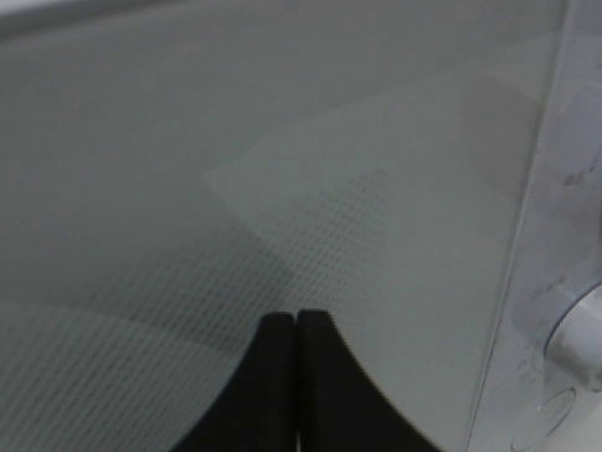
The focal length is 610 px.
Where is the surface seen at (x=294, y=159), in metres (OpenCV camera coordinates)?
(-0.001, -0.013, 0.115)

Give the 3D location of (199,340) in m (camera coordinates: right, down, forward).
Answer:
(-0.021, 0.024, 0.125)

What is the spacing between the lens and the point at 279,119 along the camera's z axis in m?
0.108

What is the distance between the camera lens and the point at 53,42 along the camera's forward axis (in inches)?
3.26

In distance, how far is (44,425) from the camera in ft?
0.378

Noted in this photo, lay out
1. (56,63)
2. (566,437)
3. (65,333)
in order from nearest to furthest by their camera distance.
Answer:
(56,63), (65,333), (566,437)

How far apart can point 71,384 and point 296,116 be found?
64 mm

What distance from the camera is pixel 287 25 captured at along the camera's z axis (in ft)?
0.328

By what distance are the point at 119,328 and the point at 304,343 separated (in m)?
0.035

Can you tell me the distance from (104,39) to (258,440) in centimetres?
5.8

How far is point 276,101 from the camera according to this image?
10.6 cm

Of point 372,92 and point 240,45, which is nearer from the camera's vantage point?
point 240,45

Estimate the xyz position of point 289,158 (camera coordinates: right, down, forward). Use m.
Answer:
(-0.002, -0.013, 0.114)

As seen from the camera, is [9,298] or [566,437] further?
[566,437]

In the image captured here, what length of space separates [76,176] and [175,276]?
2.8cm

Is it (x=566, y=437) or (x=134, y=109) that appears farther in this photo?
(x=566, y=437)

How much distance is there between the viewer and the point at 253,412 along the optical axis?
0.273 feet

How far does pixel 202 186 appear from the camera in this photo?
10.7 centimetres

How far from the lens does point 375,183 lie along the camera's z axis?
13.1cm

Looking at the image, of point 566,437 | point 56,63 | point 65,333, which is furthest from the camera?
point 566,437

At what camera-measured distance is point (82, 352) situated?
0.365 feet
